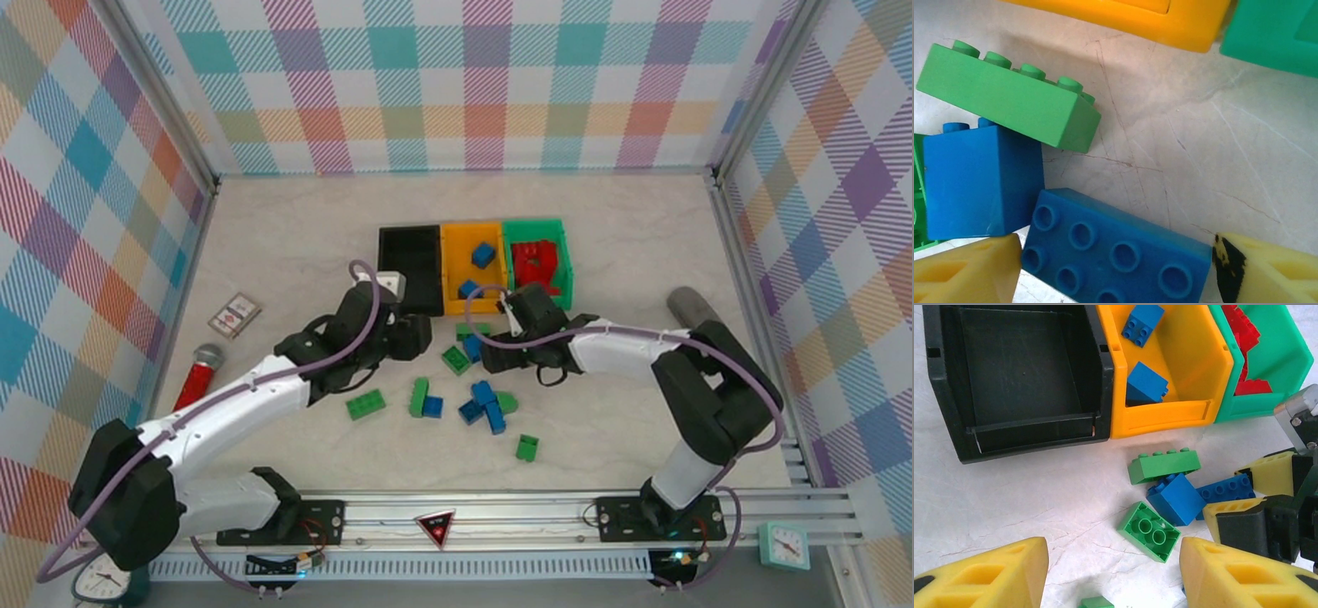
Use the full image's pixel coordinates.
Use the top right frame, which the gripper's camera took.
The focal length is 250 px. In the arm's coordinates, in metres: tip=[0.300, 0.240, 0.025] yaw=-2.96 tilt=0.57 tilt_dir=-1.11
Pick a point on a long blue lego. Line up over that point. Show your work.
Long blue lego: at (1116, 249)
Spot straight below the gripper: (1117, 245)
Gap right in the picture ≈ 0.002 m
Gap up in the picture ≈ 0.002 m
Picture right, in the arm's axes = (cos(yaw), sin(yaw)) = (cos(-2.96), sin(-2.96)) = (-0.984, -0.181)
Picture up, in the arm's axes = (-sin(yaw), cos(yaw)) = (0.181, -0.984)
Move = gap right · picture right + gap up · picture up = 0.002 · (-0.984, -0.181) + 0.002 · (0.181, -0.984) = (-0.002, -0.002) m
Goal = tip + move = (0.300, 0.240) + (-0.002, -0.002) = (0.298, 0.238) m
Distance to move = √((-0.002)² + (-0.002)²) = 0.003 m
Lined up already (within 0.02 m)? 0.003 < 0.02, so yes
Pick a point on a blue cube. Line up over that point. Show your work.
Blue cube: at (977, 183)
Spot straight below the gripper: (1117, 245)
Gap right in the picture ≈ -0.046 m
Gap up in the picture ≈ 0.024 m
Picture right, in the arm's axes = (cos(yaw), sin(yaw)) = (cos(-2.96), sin(-2.96)) = (-0.984, -0.181)
Picture up, in the arm's axes = (-sin(yaw), cos(yaw)) = (0.181, -0.984)
Move = gap right · picture right + gap up · picture up = -0.046 · (-0.984, -0.181) + 0.024 · (0.181, -0.984) = (0.050, -0.015) m
Goal = tip + move = (0.300, 0.240) + (0.050, -0.015) = (0.350, 0.225) m
Distance to move = √(0.050² + (-0.015)²) = 0.052 m
Lined up already (within 0.02 m)? 0.052 ≥ 0.02, so no
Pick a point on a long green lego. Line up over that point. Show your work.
Long green lego: at (1008, 95)
Spot straight below the gripper: (1117, 245)
Gap right in the picture ≈ -0.034 m
Gap up in the picture ≈ 0.054 m
Picture right, in the arm's axes = (cos(yaw), sin(yaw)) = (cos(-2.96), sin(-2.96)) = (-0.984, -0.181)
Picture up, in the arm's axes = (-sin(yaw), cos(yaw)) = (0.181, -0.984)
Move = gap right · picture right + gap up · picture up = -0.034 · (-0.984, -0.181) + 0.054 · (0.181, -0.984) = (0.043, -0.047) m
Goal = tip + move = (0.300, 0.240) + (0.043, -0.047) = (0.343, 0.193) m
Distance to move = √(0.043² + (-0.047)²) = 0.064 m
Lined up already (within 0.02 m)? 0.064 ≥ 0.02, so no
